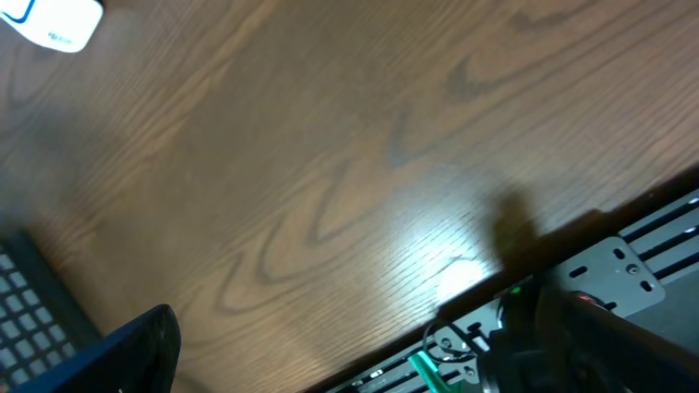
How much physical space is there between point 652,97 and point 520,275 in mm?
194

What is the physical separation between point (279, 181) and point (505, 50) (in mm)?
277

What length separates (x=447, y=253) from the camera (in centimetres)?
38.0

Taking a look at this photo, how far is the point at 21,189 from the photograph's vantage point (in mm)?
600

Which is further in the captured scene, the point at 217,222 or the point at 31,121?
the point at 31,121

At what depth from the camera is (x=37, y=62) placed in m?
0.53

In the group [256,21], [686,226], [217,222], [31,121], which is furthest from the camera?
[31,121]

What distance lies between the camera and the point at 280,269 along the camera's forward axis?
455 mm

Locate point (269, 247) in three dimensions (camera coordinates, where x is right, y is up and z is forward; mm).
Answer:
(-98, -67, 453)

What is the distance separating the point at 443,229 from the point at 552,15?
219 mm

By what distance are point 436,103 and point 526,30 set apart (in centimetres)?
9.9

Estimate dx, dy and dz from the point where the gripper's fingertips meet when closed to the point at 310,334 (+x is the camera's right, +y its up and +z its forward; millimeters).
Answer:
(-46, -147, 365)

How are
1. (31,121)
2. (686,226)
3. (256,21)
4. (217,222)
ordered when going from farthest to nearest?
1. (31,121)
2. (217,222)
3. (256,21)
4. (686,226)

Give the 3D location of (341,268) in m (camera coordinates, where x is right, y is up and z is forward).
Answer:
(-0.006, -0.087, 0.425)

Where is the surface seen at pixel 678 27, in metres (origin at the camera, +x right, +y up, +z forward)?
(0.266, 0.134, 0.282)

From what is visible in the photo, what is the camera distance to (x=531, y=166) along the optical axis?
336mm

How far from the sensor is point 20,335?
0.53m

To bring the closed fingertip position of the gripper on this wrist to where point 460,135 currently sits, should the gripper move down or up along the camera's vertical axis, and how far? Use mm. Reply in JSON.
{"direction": "up", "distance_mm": 94}

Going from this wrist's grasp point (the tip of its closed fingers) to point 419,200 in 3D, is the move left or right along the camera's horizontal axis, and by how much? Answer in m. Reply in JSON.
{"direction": "right", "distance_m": 0.079}

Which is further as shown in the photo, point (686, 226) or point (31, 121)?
point (31, 121)

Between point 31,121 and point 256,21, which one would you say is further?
point 31,121

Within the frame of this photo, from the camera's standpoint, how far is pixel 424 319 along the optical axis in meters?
0.40

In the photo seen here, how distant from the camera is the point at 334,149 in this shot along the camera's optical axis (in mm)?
398

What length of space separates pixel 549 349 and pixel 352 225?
0.32 m

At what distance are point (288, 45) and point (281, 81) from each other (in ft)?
0.13

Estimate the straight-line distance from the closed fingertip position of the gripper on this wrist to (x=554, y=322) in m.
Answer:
0.05

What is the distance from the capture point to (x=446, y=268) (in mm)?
383
